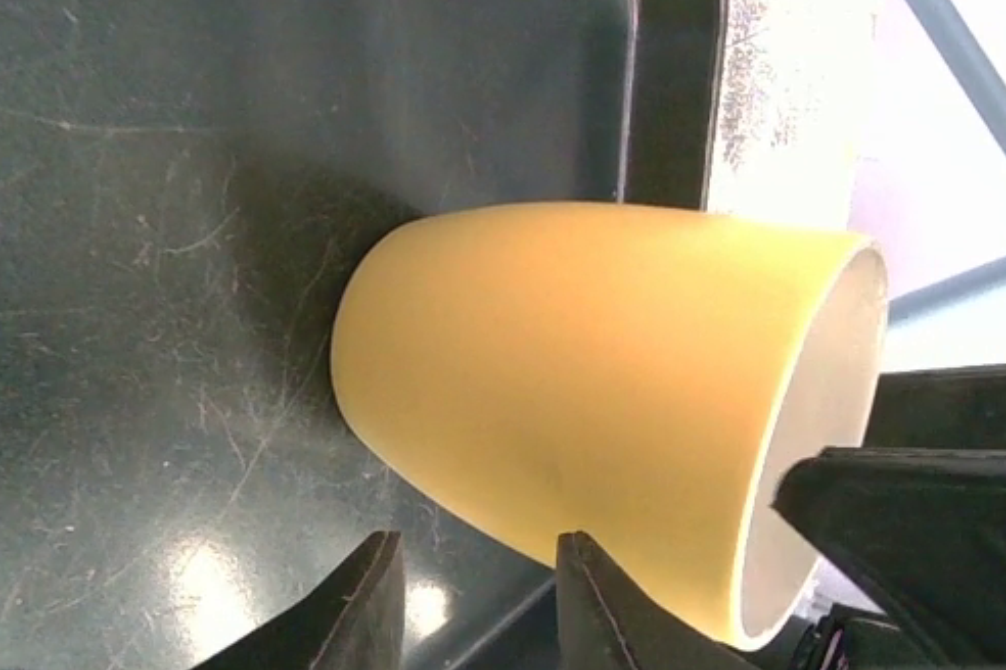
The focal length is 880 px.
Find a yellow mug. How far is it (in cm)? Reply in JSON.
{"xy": [604, 358], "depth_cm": 15.3}
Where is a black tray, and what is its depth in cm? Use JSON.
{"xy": [31, 158], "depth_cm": 13.4}
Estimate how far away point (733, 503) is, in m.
0.139
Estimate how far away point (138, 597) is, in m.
0.173
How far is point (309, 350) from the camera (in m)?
0.194
